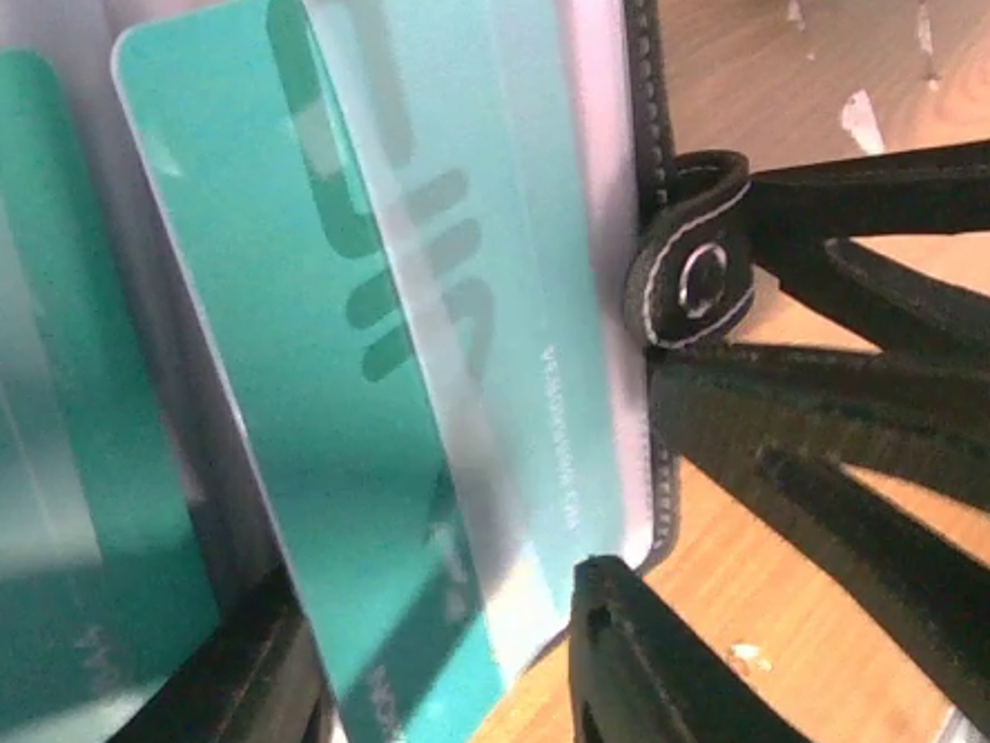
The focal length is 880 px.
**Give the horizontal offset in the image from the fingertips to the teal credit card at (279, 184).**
1.5 centimetres left

